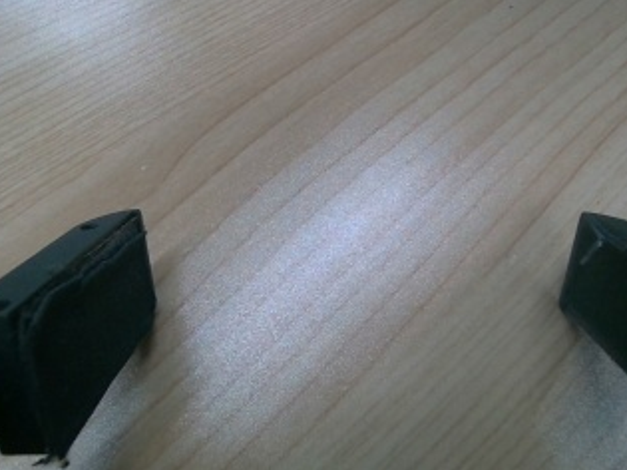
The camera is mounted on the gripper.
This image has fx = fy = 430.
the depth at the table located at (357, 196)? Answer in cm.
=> Estimated at 11.1 cm.
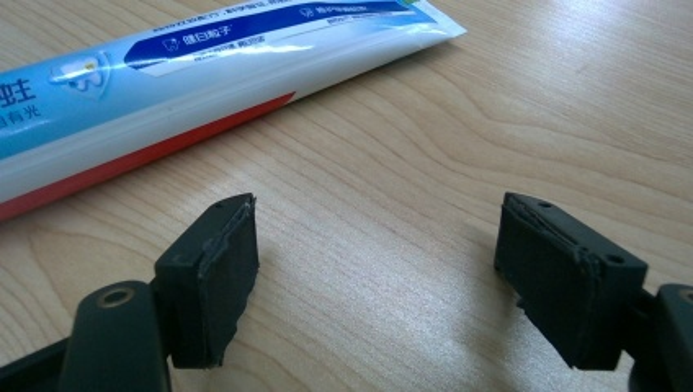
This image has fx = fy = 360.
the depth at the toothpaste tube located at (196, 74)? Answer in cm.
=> Estimated at 10.9 cm.
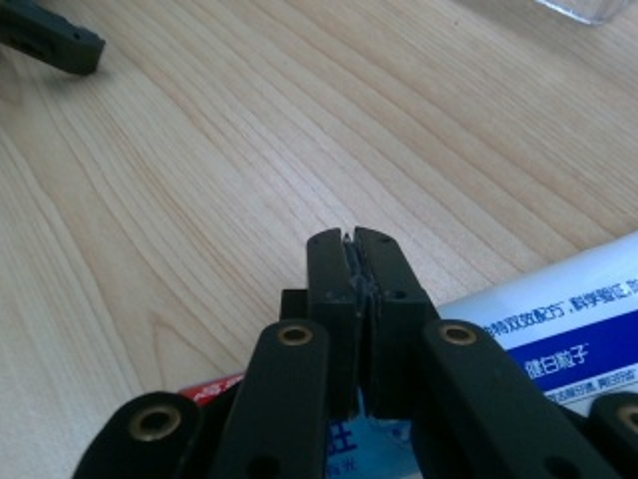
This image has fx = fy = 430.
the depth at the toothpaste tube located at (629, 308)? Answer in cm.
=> Estimated at 10.4 cm.
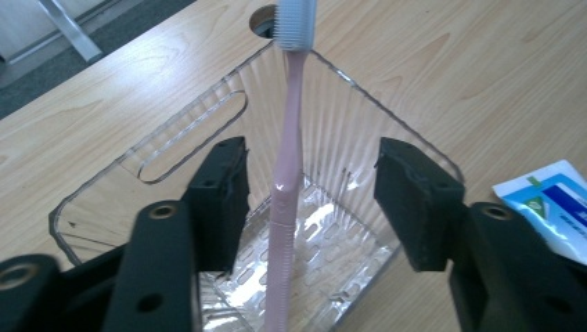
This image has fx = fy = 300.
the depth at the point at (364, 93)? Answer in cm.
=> Estimated at 11.4 cm.
